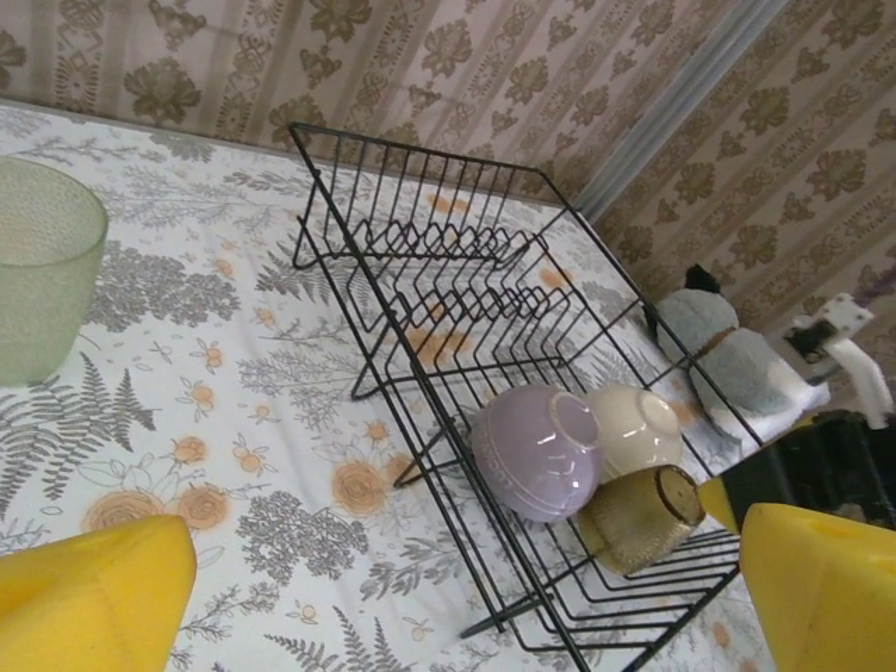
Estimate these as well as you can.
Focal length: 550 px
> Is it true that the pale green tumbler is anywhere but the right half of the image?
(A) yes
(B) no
(A)
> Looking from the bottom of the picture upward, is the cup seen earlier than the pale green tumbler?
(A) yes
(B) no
(A)
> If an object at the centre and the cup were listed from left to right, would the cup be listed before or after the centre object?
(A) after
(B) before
(A)
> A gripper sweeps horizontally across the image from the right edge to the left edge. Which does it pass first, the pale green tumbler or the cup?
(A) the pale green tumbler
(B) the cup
(B)
